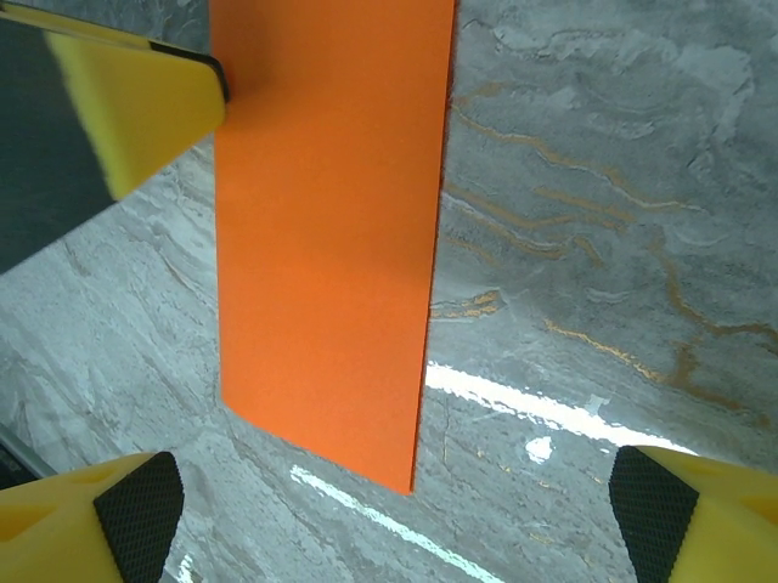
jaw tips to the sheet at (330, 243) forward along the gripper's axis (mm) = 73
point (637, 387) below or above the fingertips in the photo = above
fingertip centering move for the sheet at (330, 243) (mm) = left by 20 / up by 22
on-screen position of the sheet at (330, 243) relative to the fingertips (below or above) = above
